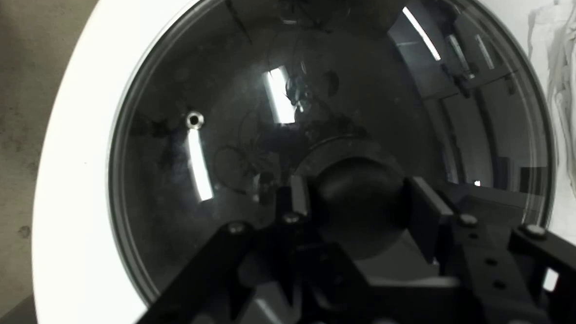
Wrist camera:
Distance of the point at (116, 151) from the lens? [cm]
21.1 cm
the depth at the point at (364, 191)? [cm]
15.8 cm
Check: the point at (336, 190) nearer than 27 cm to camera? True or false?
true
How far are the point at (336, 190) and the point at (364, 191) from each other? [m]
0.012 m
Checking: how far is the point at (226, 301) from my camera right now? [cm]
9.6 cm
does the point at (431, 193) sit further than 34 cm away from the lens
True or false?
false
